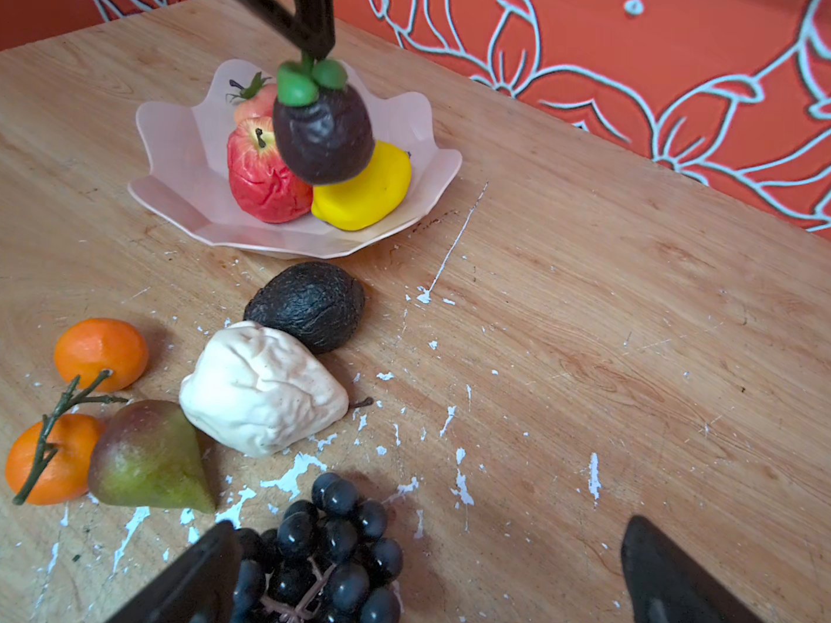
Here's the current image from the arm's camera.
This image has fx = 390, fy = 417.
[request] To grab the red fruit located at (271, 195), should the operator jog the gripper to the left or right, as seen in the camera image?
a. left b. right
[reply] a. left
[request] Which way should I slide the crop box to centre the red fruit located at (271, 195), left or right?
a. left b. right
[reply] a. left
